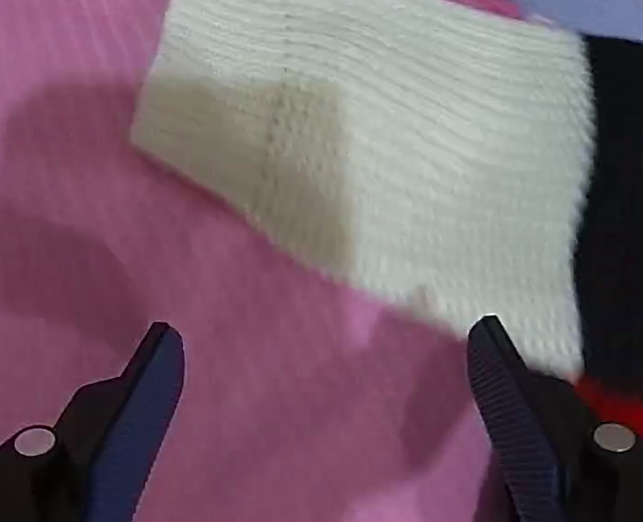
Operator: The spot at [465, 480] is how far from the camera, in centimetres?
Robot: The camera is 17.0 centimetres from the spot at [465, 480].
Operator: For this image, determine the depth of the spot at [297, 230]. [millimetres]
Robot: About 164 millimetres from the camera.
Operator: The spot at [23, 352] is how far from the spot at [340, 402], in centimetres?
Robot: They're about 8.8 centimetres apart.
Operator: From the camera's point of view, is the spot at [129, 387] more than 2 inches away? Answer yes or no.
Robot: Yes.
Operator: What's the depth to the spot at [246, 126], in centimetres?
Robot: 16.1 centimetres from the camera.
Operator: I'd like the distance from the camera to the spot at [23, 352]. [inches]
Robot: About 5.0 inches from the camera.
